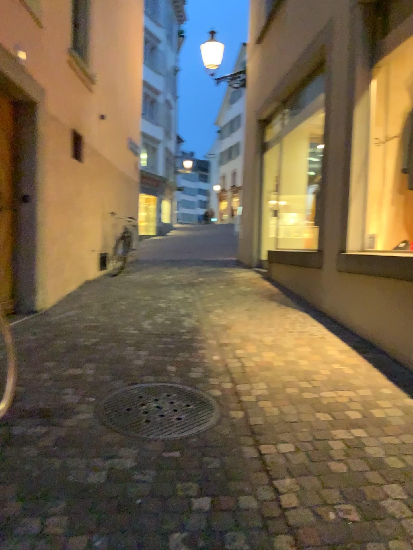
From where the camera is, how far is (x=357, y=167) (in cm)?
441

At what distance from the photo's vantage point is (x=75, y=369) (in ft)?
10.3

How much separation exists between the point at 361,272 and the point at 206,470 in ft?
7.93

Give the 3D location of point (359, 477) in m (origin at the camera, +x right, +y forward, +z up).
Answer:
(0.68, 2.04, -0.93)

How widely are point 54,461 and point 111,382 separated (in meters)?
0.94

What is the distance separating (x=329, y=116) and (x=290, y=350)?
7.66ft

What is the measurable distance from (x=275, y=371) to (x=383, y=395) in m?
0.75

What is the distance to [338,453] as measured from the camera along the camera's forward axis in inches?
88.0

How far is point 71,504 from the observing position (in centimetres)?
177

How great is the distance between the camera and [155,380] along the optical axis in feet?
10.1

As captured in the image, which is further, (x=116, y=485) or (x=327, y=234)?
(x=327, y=234)

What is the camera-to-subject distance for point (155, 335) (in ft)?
13.4

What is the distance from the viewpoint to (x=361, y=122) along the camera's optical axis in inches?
173

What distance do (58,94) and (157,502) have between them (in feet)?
14.0

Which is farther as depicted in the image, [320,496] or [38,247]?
[38,247]

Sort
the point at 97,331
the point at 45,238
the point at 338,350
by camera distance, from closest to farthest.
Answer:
the point at 338,350 < the point at 97,331 < the point at 45,238

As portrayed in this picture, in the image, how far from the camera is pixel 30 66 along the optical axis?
14.2 feet

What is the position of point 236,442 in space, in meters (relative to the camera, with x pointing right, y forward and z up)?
(0.16, 2.34, -0.88)

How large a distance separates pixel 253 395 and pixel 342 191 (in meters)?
2.42

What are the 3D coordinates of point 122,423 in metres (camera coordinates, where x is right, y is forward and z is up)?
(-0.45, 2.47, -0.83)

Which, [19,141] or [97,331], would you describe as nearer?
[97,331]

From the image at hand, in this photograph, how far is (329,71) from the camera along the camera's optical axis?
4.42m

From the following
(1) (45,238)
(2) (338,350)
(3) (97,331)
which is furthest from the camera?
(1) (45,238)
